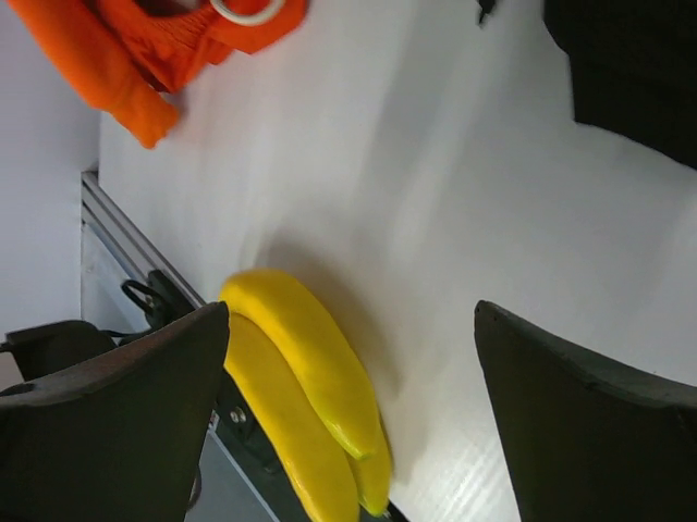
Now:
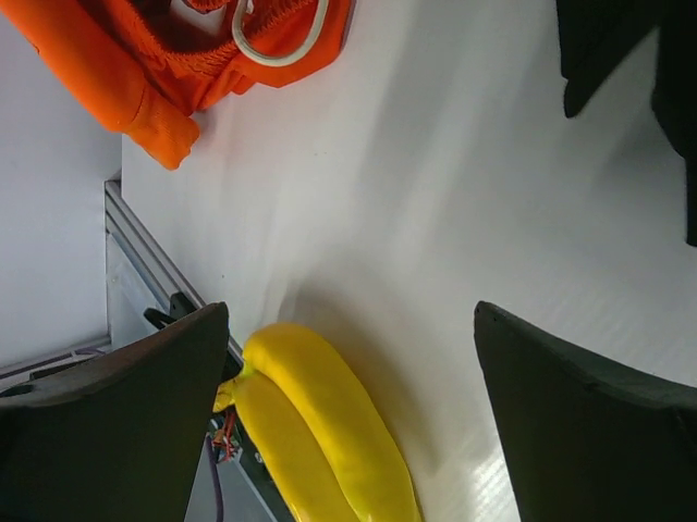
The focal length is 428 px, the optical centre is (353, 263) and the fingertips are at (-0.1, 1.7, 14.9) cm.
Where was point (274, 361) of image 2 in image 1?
[247, 295]
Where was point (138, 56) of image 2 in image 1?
[125, 40]
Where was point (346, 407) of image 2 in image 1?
[314, 328]
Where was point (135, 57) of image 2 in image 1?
[122, 42]
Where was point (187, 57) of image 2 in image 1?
[169, 20]
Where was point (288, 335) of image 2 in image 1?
[260, 277]
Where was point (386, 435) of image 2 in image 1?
[351, 355]
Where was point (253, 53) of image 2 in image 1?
[228, 13]
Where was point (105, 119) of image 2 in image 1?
[88, 96]
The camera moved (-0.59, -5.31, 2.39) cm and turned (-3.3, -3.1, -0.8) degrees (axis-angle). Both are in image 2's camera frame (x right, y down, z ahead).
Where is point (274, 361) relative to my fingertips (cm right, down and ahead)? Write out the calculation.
Match in image 1: (247, 295)
Lens distortion: small
With the camera's turn undone = (247, 295) rotated by (3.3, 3.1, 0.8) degrees = (271, 269)
Disparity in y = 269 - 361 = -92 px
Pixels from centre = 269 - 263 = 6 px
Depth = (focal length · move down - pixels from centre · move ahead) / disparity = (428 · (-5.31) - 6 · 2.39) / (-92) = (-2272.68 - 14.34) / (-92) = -2287.02 / (-92) = 24.9 cm
Right of the camera = (x - centre x) · depth / focal length = (274 - 353) · 24.9 / 428 = -4.6 cm
Down from the camera = (y - centre y) · depth / focal length = (361 - 263) · 24.9 / 428 = 5.7 cm
Offset = (right, down, depth) - fingertips = (-4.6, 5.7, 24.9) - (-0.1, 1.7, 14.9) = (-4.5, 4.0, 10.0) cm
Between the fingers? no
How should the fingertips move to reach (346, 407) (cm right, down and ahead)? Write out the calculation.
Match in image 1: (314, 328)
Lens distortion: small
With the camera's turn undone = (314, 328) rotated by (3.3, 3.1, 0.8) degrees = (337, 302)
Disparity in y = 302 - 407 = -105 px
Pixels from centre = 302 - 263 = 39 px
Depth = (focal length · move down - pixels from centre · move ahead) / disparity = (428 · (-5.31) - 39 · 2.39) / (-105) = (-2272.68 - 93.21) / (-105) = -2365.89 / (-105) = 22.5 cm
Right of the camera = (x - centre x) · depth / focal length = (346 - 353) · 22.5 / 428 = -0.4 cm
Down from the camera = (y - centre y) · depth / focal length = (407 - 263) · 22.5 / 428 = 7.6 cm
Offset = (right, down, depth) - fingertips = (-0.4, 7.6, 22.5) - (-0.1, 1.7, 14.9) = (-0.3, 5.9, 7.6) cm
Between the fingers? no
